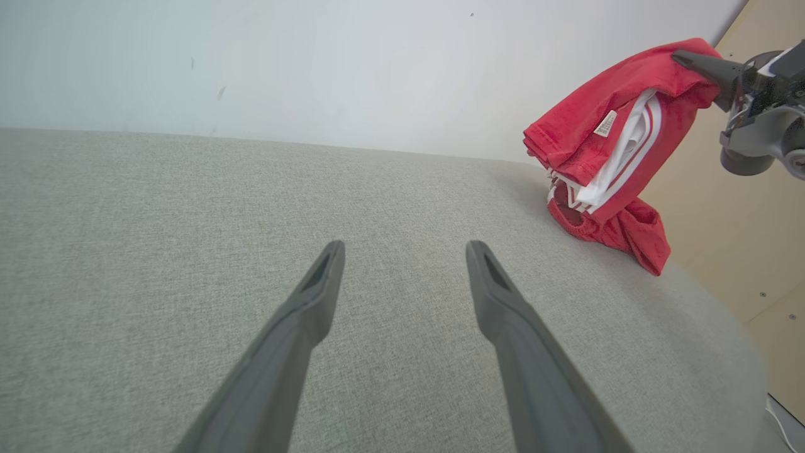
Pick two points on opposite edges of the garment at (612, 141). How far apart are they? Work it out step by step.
Actual size ≈ 20.8 cm
Edges: (583, 239), (639, 53)
Apparent size = sqrt((639 - 583)^2 + (239 - 53)^2) = 194 px
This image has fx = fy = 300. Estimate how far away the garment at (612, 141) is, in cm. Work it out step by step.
Depth = focal length * actual size / apparent size = 300 * 20.8 / 194 = 32.2 cm
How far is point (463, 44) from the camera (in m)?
0.519
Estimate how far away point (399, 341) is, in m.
0.191
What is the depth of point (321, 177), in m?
0.301
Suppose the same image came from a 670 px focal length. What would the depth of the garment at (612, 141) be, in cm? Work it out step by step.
Depth = focal length * actual size / apparent size = 670 * 20.8 / 194 = 71.8 cm
